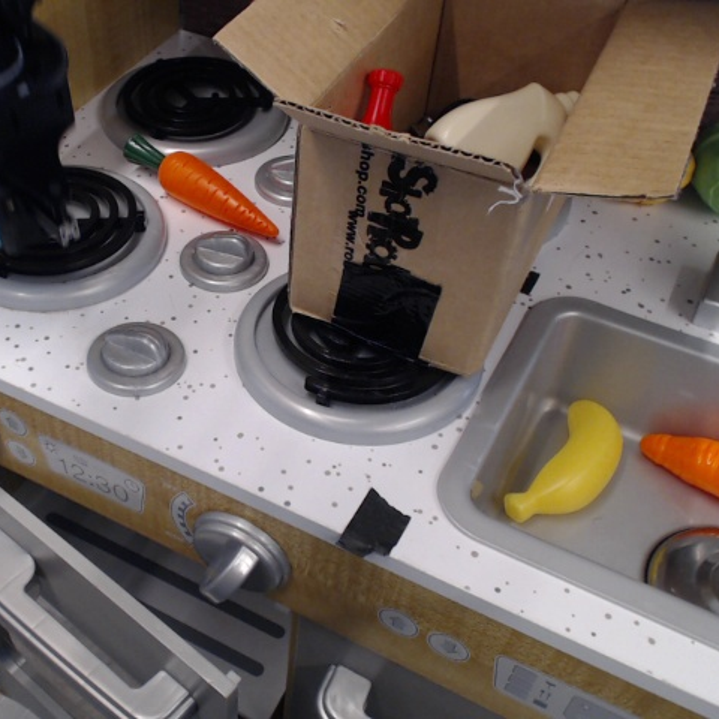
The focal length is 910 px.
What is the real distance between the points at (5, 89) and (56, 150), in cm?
4.4
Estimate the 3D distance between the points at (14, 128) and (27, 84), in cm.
2.1
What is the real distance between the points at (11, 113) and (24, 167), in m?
0.025
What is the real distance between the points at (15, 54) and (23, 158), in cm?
4.7
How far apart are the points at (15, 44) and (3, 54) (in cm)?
1.5
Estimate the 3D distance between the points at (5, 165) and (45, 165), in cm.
1.8
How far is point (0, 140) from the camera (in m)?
0.401
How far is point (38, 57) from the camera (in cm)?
38.6
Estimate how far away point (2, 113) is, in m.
0.391
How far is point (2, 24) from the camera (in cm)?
36.7
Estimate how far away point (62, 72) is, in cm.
40.1
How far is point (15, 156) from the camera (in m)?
0.412
